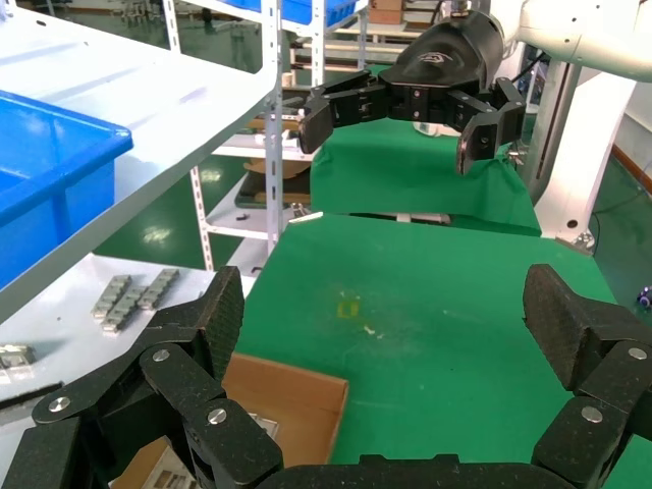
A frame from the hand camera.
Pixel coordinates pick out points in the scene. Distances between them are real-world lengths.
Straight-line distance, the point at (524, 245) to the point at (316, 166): 0.736 metres.
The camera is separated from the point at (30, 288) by 0.310 metres.
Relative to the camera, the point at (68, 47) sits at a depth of 0.736 metres.
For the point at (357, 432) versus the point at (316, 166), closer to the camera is the point at (357, 432).
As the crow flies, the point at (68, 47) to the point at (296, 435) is 0.696 metres.
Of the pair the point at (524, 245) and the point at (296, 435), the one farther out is the point at (524, 245).
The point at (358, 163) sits 1.385 metres from the camera.
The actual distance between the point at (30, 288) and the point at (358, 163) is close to 1.153 metres.
